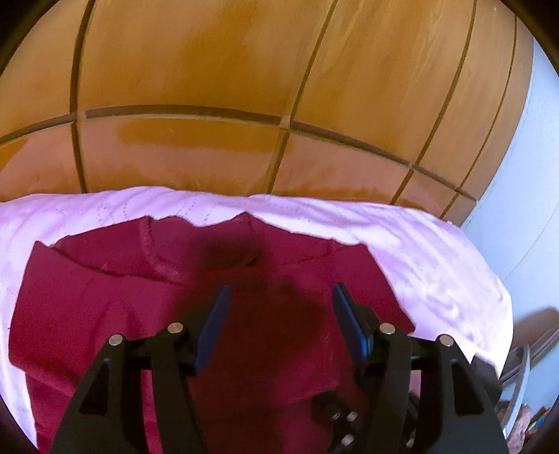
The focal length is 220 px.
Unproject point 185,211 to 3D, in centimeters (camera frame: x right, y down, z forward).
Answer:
(-13.3, -2.9, 28.8)

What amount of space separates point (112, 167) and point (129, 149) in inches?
2.21

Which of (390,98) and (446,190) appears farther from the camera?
(446,190)

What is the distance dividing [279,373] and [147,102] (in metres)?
0.41

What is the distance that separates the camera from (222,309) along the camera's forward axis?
0.10m

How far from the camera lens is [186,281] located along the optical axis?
198 millimetres

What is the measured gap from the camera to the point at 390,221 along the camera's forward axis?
46.1 centimetres

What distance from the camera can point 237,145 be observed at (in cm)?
36.5

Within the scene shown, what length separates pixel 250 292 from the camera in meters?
0.21

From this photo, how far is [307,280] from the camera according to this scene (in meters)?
0.24

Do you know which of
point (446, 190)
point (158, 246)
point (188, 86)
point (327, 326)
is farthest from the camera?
point (446, 190)

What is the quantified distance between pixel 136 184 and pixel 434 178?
820mm

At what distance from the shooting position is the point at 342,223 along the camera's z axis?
1.215 ft

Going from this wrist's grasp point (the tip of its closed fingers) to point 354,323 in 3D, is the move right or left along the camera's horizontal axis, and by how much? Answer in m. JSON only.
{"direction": "right", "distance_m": 0.032}

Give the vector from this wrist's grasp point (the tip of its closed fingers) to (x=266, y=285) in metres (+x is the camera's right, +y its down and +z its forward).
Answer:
(-0.012, 0.021, 0.090)

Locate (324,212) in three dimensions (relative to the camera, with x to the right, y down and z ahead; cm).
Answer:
(8.3, -3.5, 38.2)

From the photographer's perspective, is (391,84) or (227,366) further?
(391,84)

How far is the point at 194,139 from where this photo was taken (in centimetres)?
33.4

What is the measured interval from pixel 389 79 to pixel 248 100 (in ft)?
0.94

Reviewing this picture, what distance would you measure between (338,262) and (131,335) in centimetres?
25.0

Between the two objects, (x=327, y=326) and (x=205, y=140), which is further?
(x=205, y=140)

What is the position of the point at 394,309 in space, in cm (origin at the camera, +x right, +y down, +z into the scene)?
(13.6, 9.1, 21.4)

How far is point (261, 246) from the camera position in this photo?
269 millimetres

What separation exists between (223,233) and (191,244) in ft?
0.14

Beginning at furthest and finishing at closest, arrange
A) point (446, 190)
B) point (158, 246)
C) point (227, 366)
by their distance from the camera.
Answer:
point (446, 190) > point (158, 246) > point (227, 366)

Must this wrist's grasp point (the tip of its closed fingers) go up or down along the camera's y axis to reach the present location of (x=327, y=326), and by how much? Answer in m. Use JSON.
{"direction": "down", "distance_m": 0.056}

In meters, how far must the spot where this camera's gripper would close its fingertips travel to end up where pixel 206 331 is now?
0.06
